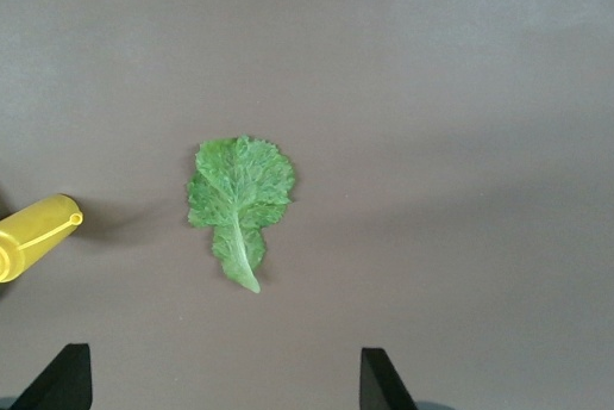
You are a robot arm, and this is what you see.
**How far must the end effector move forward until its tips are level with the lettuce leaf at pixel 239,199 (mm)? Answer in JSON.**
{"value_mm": 340}

